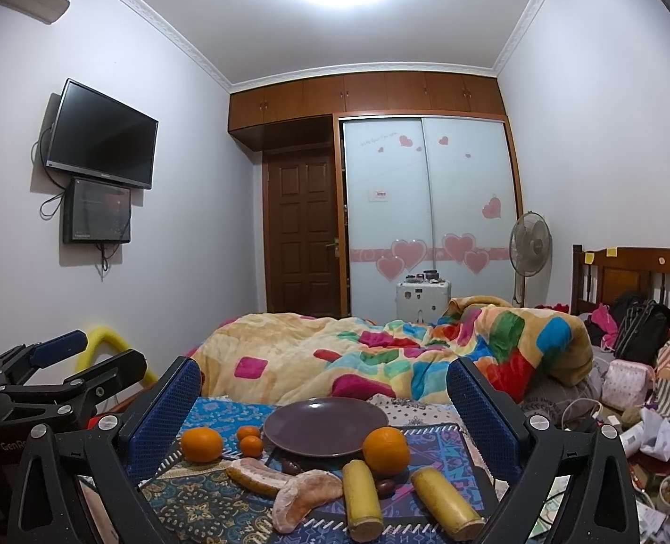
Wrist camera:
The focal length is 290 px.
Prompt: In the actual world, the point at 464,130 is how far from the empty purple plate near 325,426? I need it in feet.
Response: 8.1 ft.

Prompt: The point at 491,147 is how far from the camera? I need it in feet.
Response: 6.7 ft.

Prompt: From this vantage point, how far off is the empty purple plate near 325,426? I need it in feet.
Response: 1.4 ft.

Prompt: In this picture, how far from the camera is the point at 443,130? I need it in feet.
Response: 7.0 ft.

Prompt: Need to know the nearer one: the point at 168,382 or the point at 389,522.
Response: The point at 168,382.

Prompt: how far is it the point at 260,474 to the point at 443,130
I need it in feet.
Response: 8.3 ft.

